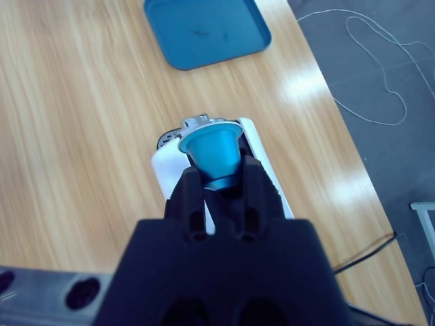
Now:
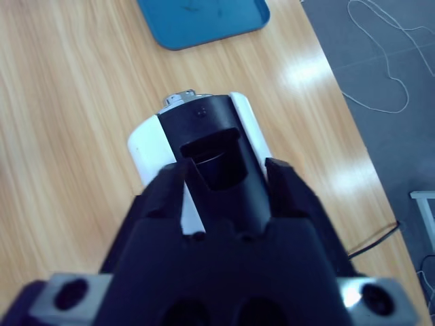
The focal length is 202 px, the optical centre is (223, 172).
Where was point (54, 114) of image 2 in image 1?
[73, 127]
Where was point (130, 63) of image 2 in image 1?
[143, 82]
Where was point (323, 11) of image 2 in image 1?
[322, 28]
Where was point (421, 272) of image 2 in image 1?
[423, 284]
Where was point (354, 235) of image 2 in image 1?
[353, 245]
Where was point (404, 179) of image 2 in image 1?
[403, 190]
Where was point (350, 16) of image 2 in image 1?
[348, 33]
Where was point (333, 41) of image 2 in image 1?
[332, 57]
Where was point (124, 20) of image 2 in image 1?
[139, 42]
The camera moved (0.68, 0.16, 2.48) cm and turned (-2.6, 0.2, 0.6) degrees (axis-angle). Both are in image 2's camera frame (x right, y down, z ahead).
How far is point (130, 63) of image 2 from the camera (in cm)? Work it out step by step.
Same point in image 1: (143, 82)
Lens distortion: small
Corrected for the turn = (143, 82) rotated by (2.6, -0.2, -0.6) degrees = (139, 72)
Shift in x = 139 − 130 = 9 px, too small to triangulate
Estimated depth ≈ 33.7 cm
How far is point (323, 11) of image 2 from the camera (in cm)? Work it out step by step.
Same point in image 1: (322, 28)
Lens distortion: small
Corrected for the turn = (322, 28) rotated by (2.6, -0.2, -0.6) degrees = (323, 13)
Shift in y = 13 − 11 = 2 px, too small to triangulate
Estimated depth ≈ 141.1 cm
